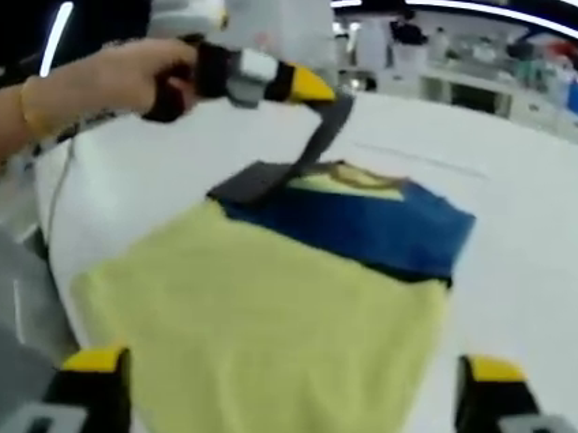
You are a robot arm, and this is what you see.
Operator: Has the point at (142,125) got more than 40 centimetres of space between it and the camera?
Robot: yes
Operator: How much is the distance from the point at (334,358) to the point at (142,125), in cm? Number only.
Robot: 119.1
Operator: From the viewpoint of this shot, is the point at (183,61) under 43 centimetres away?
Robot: yes
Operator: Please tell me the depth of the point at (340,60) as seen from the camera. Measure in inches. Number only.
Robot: 97.1
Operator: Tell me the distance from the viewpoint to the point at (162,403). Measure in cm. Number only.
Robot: 16.9
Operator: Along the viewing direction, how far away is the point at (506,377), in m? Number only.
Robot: 0.065
